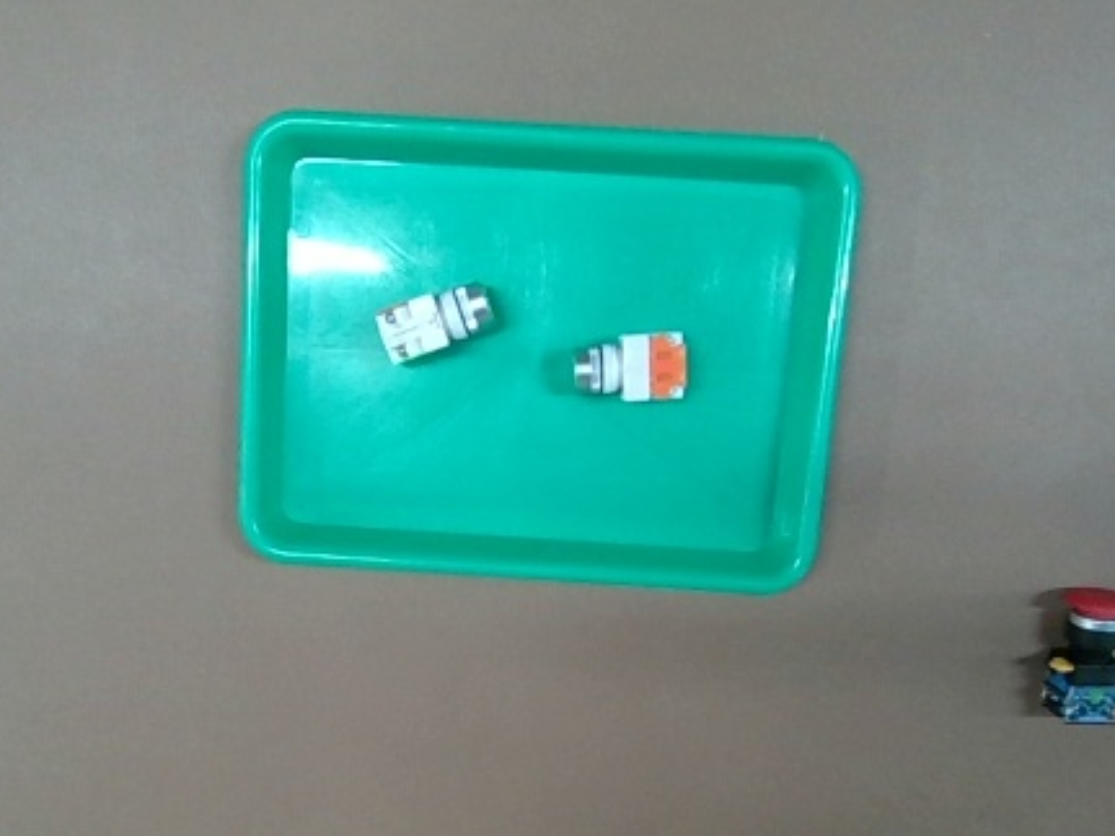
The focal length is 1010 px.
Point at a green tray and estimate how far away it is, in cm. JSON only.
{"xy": [461, 459], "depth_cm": 60.0}
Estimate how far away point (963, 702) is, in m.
0.624
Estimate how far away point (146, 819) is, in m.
0.652
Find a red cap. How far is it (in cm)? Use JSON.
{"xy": [1093, 601], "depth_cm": 58.5}
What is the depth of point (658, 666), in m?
0.623
